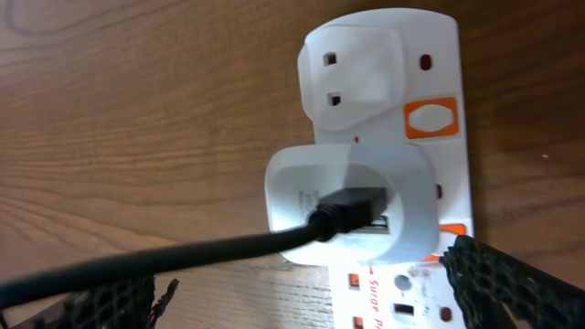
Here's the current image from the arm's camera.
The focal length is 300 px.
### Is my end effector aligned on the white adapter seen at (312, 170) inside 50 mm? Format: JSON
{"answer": true}

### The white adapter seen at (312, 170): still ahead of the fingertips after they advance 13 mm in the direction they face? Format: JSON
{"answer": true}

